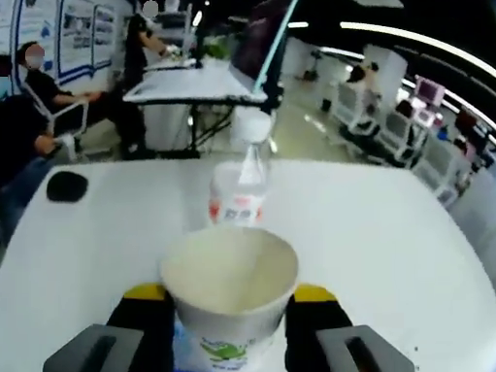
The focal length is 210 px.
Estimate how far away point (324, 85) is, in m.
4.003
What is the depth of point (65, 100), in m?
1.006
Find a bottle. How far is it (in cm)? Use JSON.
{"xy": [240, 183], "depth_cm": 17.8}
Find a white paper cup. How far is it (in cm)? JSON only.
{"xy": [229, 276], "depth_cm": 8.4}
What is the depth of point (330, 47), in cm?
366.5
